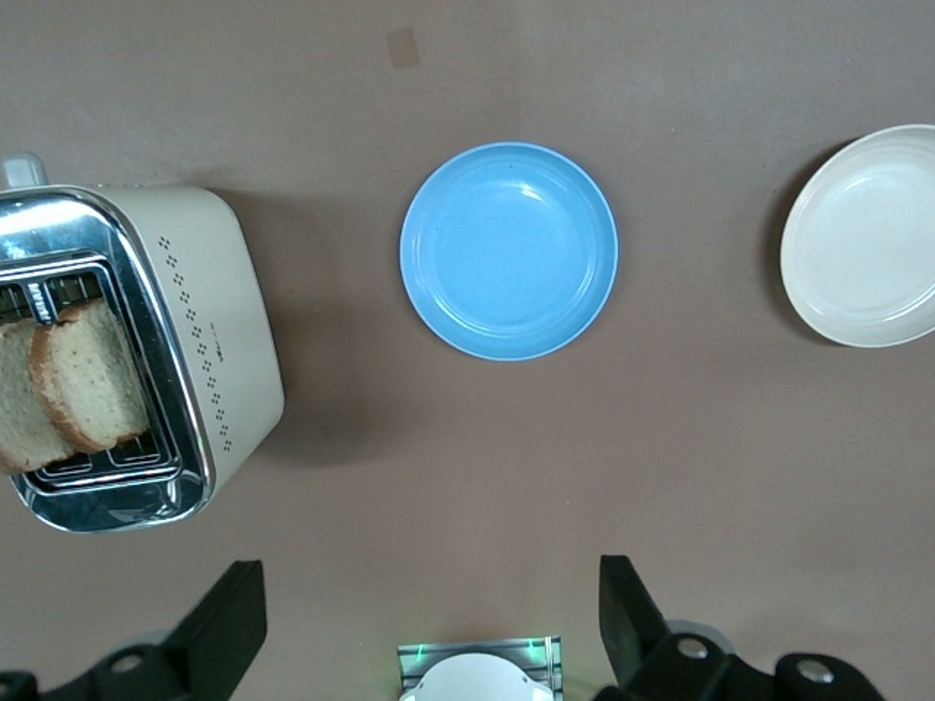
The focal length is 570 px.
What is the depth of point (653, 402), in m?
0.579
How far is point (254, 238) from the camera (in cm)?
53.8
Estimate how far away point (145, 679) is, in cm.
9.8
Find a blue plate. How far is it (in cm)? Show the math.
Location: (507, 250)
Endpoints: (399, 251), (618, 251)
Apparent size = 618 − 399 = 219 px
Physical size ≈ 20.1 cm
Distance from the camera = focal length × physical size / apparent size = 570 × 20.1 / 219 = 52.3 cm
